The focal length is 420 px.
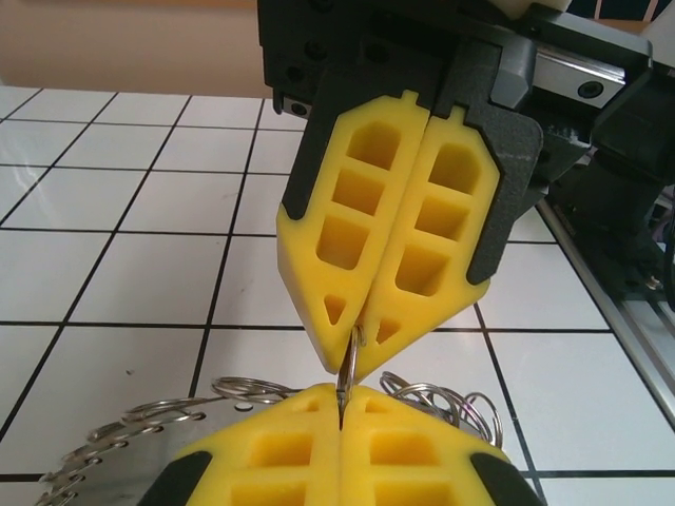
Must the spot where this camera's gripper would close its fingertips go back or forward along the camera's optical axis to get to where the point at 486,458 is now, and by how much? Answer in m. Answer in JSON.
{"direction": "back", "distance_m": 0.031}

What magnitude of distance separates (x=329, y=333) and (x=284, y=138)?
1.441 feet

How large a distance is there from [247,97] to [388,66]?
58.2cm

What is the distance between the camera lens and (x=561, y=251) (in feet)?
1.243

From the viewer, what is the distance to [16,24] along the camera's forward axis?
0.565 m

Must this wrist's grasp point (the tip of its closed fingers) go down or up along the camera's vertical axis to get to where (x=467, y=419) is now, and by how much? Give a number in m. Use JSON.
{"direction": "down", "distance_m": 0.066}

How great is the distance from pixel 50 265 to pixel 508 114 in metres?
0.357

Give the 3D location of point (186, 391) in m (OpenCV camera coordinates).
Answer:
(-0.093, 0.085, 0.259)

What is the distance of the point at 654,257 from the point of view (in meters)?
0.366

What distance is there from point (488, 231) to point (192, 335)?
0.244 meters

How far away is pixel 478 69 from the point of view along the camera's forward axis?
0.096 meters

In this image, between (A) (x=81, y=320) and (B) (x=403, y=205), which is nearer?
(B) (x=403, y=205)

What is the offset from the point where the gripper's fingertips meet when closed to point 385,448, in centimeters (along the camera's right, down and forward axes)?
(0.7, -0.1, -2.2)

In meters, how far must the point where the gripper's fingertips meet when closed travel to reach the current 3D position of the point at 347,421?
0.020

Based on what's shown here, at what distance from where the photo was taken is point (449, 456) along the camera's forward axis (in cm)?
6.3

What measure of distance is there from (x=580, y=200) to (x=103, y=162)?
1.582 ft

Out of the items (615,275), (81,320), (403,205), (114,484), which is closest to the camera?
(403,205)

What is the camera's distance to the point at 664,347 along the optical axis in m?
0.303

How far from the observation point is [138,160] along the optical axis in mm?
446

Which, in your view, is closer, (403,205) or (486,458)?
(486,458)

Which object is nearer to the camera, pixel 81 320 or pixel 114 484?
pixel 114 484

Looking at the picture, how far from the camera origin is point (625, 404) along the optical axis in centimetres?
26.8

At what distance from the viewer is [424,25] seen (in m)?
0.099

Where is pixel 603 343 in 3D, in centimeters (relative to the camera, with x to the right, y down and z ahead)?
(19.7, 6.5, 30.4)

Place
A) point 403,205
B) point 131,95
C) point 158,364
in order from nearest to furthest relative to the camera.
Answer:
1. point 403,205
2. point 158,364
3. point 131,95

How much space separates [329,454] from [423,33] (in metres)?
0.095

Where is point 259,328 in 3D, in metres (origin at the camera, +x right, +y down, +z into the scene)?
(-0.054, 0.052, 0.297)
